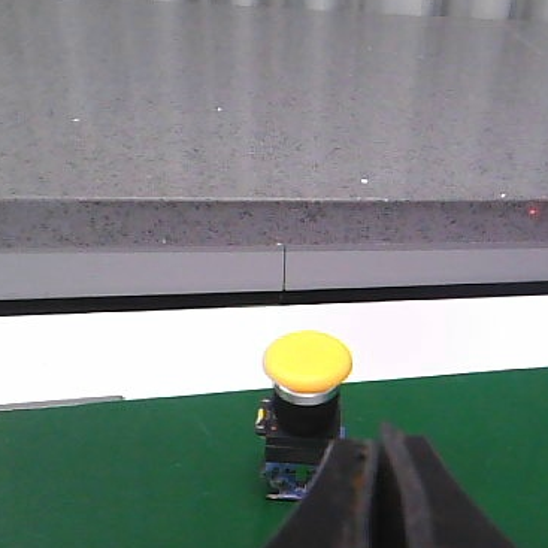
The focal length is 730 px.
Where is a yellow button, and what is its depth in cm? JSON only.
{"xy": [308, 362], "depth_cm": 30.4}
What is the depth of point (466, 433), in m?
0.383
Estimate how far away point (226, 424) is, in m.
0.376
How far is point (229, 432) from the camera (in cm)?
37.2
